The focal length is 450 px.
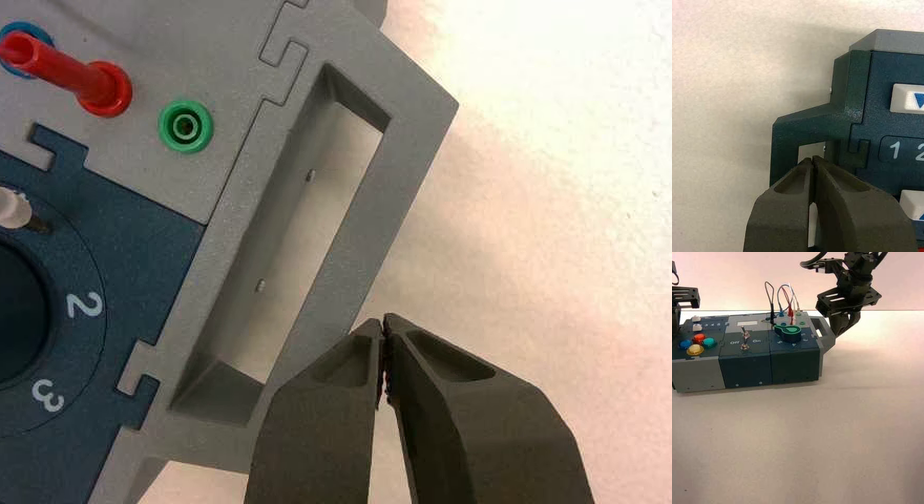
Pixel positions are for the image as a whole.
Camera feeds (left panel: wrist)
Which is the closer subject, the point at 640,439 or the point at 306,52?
the point at 306,52

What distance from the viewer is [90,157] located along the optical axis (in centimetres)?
12.9

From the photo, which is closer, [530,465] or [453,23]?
[530,465]

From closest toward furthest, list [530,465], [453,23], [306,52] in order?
1. [530,465]
2. [306,52]
3. [453,23]

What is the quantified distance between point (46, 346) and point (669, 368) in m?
0.255

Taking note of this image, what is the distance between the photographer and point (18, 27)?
123 mm

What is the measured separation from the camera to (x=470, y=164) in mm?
202

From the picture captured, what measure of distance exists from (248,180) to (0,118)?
0.234 feet

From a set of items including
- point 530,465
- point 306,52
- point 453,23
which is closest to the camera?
point 530,465

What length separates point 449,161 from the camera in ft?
0.664

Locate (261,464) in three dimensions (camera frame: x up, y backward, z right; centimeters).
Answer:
(-3.3, -7.0, -1.1)

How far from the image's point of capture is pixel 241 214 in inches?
5.07

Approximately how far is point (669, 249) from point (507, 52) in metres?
0.118

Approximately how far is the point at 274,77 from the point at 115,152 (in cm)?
5.0

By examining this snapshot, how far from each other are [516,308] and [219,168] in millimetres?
150

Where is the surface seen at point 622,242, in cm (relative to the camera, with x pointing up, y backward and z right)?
(0.5, -20.0, 13.3)

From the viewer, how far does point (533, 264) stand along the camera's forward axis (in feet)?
0.669

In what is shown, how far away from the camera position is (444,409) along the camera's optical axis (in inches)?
3.09

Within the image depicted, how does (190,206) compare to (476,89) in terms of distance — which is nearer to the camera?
(190,206)

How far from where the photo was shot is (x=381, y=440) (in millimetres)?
215

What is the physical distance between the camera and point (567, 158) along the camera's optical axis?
0.199m

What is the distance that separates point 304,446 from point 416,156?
0.085 metres

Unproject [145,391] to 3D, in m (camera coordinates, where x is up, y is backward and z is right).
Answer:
(-0.042, -0.136, -0.057)
